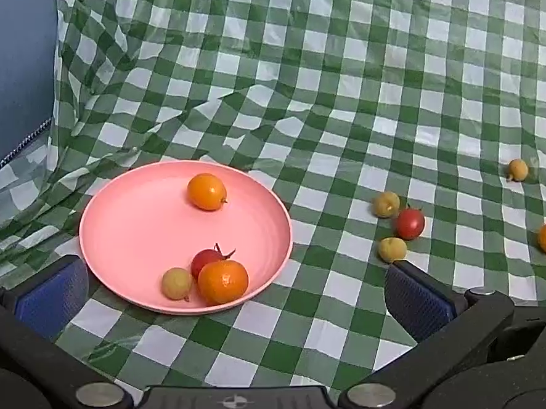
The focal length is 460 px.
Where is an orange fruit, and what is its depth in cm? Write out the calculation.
Pixel: (222, 281)
Edge pixels: (197, 286), (248, 277)
Apparent size = sqrt((248 - 197)^2 + (286 - 277)^2) = 52 px
Actual size: about 4.2 cm
Depth = focal length * actual size / apparent size = 460 * 4.2 / 52 = 37.2 cm
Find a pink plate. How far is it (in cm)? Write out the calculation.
Pixel: (140, 228)
Edge pixels: (79, 237), (291, 237)
Apparent size = 291 - 79 = 212 px
Actual size: about 19.8 cm
Depth = focal length * actual size / apparent size = 460 * 19.8 / 212 = 43.0 cm
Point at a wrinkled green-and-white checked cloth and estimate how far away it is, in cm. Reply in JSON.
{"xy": [335, 12], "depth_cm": 66.2}
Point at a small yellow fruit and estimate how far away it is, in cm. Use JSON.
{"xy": [387, 203], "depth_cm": 47.4}
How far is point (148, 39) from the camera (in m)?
0.678
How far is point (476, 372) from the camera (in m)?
0.057
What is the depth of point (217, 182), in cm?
46.9
